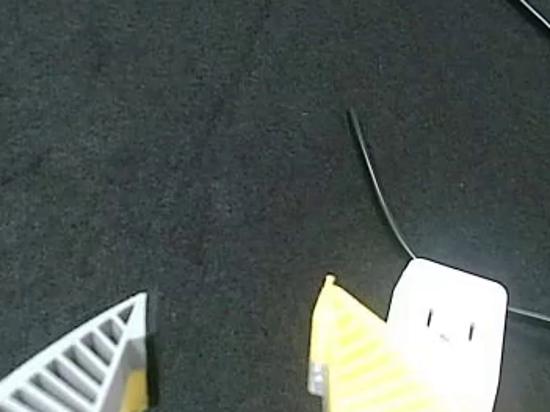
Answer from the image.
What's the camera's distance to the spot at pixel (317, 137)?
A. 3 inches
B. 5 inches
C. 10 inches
C. 10 inches

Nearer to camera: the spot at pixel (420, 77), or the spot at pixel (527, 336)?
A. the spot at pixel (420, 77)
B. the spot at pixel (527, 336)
B. the spot at pixel (527, 336)

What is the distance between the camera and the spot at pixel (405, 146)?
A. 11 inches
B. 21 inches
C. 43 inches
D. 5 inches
A. 11 inches

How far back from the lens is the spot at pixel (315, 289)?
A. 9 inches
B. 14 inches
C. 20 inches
A. 9 inches

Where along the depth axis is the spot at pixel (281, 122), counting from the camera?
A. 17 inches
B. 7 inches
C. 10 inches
C. 10 inches

